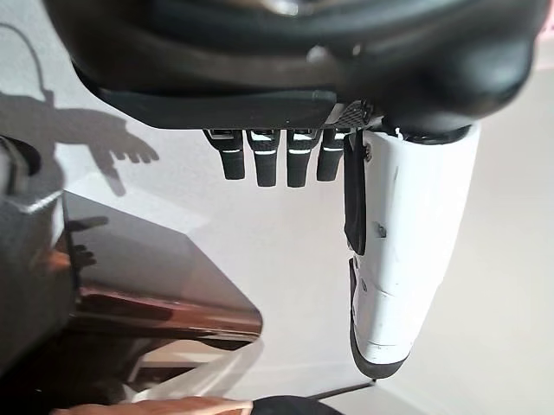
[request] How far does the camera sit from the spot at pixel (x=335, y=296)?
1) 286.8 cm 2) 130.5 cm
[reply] 2
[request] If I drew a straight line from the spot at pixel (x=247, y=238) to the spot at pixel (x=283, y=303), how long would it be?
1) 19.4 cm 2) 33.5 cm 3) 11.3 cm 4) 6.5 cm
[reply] 2
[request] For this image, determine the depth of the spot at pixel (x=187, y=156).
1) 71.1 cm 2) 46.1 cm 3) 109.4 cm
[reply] 1
